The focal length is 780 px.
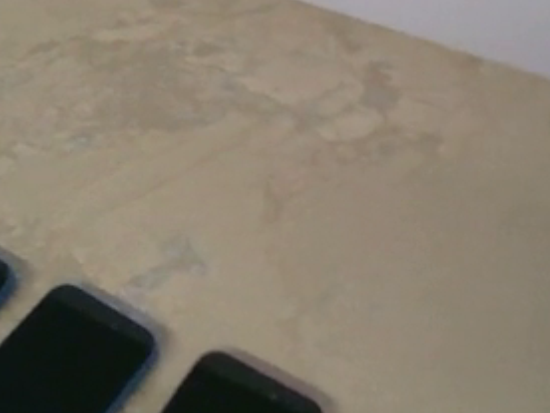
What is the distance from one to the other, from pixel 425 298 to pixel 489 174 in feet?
0.315

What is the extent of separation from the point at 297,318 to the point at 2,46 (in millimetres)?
297

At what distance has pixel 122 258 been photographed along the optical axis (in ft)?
1.443

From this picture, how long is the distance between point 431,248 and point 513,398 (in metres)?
0.091

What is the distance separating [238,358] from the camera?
0.400m

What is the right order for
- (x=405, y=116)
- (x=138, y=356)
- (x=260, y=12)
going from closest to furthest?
(x=138, y=356) → (x=405, y=116) → (x=260, y=12)

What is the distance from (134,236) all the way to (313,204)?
104 mm

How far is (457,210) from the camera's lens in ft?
1.475

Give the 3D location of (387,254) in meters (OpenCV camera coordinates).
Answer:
(0.062, 0.026, 0.434)

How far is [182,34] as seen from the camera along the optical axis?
54.9 centimetres

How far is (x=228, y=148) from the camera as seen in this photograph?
48.4cm

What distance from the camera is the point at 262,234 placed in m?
0.445

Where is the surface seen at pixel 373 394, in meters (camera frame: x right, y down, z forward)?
(0.048, 0.090, 0.387)

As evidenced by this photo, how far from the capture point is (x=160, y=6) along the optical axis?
0.568 m

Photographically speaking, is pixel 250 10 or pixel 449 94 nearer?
pixel 449 94

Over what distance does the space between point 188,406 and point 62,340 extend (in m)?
0.074

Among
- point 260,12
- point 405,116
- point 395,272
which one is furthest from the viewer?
point 260,12

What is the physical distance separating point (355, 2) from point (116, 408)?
1.048 ft

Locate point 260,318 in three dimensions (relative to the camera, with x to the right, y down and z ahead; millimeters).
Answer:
(-7, 57, 414)

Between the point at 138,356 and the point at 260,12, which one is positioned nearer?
the point at 138,356

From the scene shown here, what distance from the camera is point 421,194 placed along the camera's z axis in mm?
457

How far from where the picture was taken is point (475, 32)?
0.515 meters

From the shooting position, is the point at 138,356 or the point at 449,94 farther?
the point at 449,94
